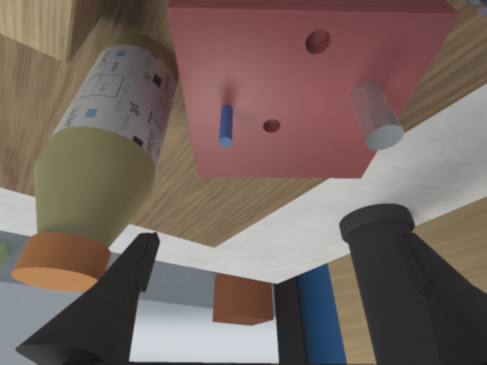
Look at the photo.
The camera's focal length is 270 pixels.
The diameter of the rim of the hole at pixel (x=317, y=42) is 1 cm.
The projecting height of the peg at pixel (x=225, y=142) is 2 cm.
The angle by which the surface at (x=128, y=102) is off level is 90 deg.
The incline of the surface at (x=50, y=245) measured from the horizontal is 90 deg.
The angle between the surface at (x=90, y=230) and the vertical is 23 deg.
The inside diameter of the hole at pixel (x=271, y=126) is 1 cm.
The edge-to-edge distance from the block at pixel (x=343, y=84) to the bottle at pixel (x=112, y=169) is 2 cm.
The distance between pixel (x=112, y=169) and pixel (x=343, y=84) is 10 cm.
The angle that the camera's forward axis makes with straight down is 53 deg.
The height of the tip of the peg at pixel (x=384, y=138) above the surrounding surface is 3 cm.
